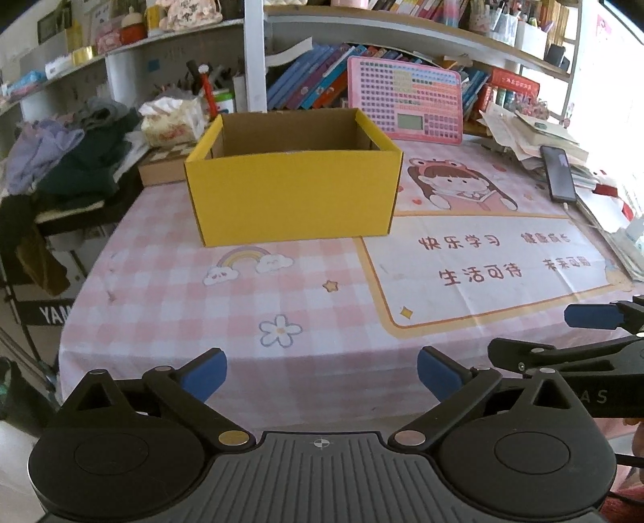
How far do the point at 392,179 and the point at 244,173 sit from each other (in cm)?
16.6

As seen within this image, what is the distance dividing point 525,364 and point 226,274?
0.301 metres

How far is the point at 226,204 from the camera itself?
12.69 inches

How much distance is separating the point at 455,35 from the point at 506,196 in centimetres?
49.3

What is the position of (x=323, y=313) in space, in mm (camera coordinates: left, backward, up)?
(0, -296, -36)

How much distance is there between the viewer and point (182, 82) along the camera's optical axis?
2.334ft

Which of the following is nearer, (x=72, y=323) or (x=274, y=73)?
(x=72, y=323)

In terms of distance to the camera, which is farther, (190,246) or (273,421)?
(190,246)

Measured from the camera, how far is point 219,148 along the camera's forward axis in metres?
0.428

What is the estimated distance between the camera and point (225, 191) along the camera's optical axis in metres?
0.311

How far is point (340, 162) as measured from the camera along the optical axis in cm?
30.4

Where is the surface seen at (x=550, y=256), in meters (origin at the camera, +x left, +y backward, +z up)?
(-0.362, -0.379, 0.033)

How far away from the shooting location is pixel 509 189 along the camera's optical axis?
53.7 centimetres

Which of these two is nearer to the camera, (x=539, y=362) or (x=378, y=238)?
(x=539, y=362)

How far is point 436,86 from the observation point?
63.2 centimetres

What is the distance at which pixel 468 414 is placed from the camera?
0.219 feet

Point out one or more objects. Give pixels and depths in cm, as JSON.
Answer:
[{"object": "yellow cardboard box", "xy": [294, 193], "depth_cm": 32.5}, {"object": "pink checked tablecloth", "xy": [226, 298], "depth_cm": 30.6}, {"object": "tissue box", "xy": [173, 121], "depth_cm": 47.0}]

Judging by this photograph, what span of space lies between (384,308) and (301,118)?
0.346 meters
